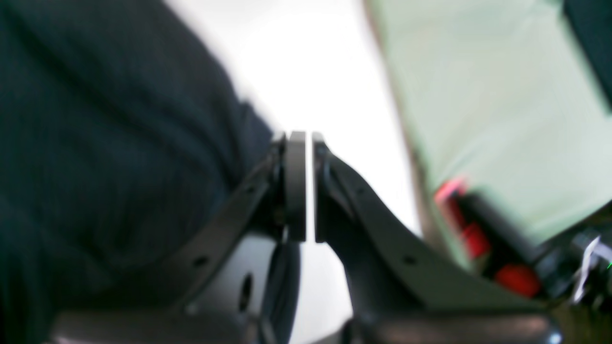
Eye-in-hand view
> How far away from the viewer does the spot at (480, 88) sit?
Around 0.261 meters
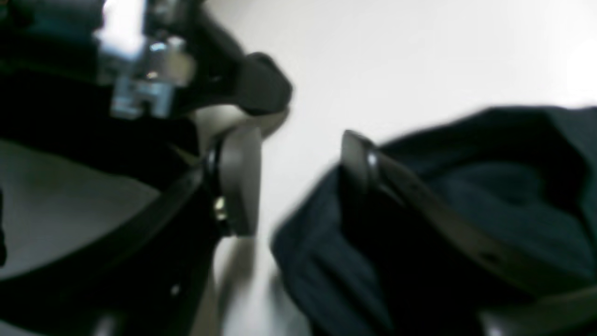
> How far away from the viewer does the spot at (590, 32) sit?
Around 0.114 meters
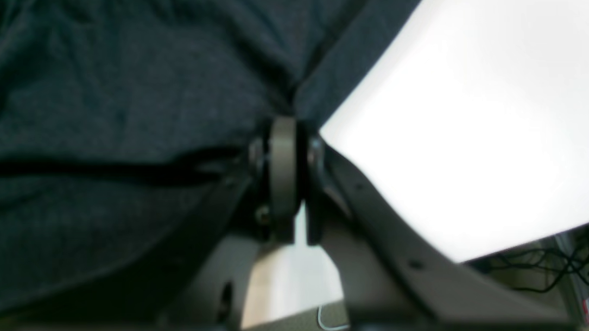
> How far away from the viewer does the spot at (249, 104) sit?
Around 0.118 meters
